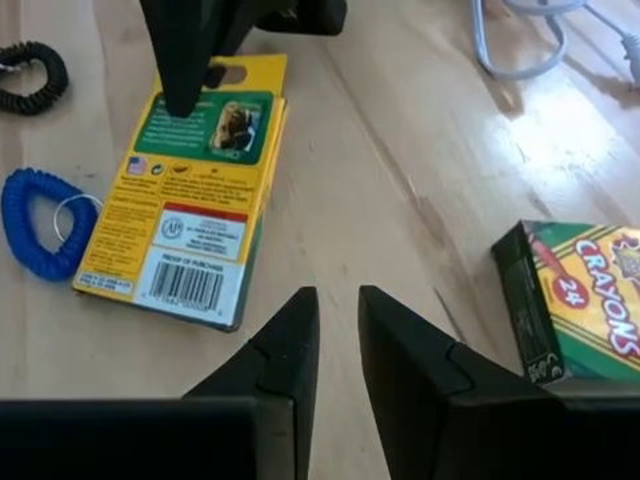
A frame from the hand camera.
<question>From the camera, how far is point (131, 131) in cm?</question>
<answer>23.4</answer>
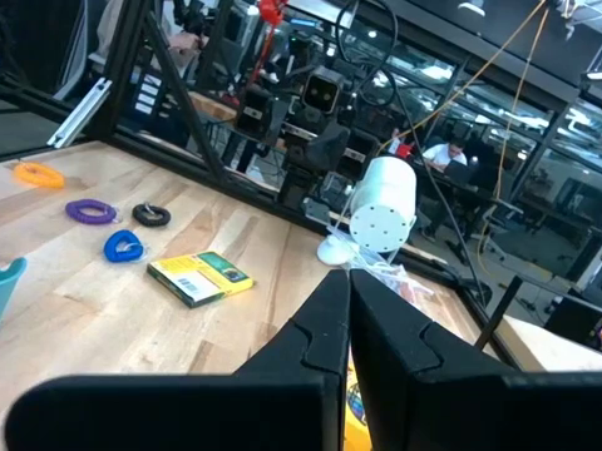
<question>From the camera, how far is point (415, 19) in cm?</question>
<answer>380.4</answer>
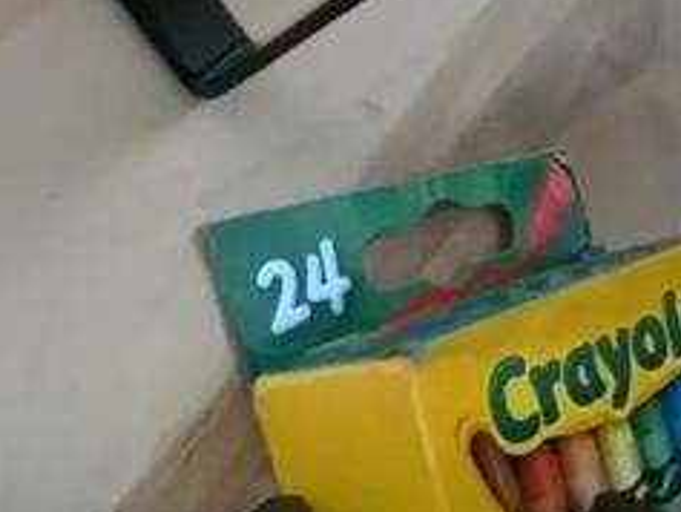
<question>From the camera, how far is point (521, 464) in cm?</question>
<answer>9.6</answer>
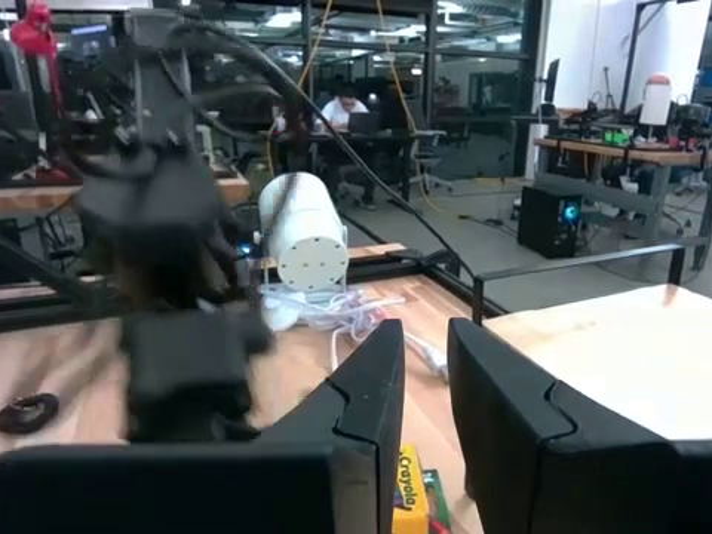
<question>From the camera, how far is point (427, 159) in cm?</question>
<answer>470.5</answer>
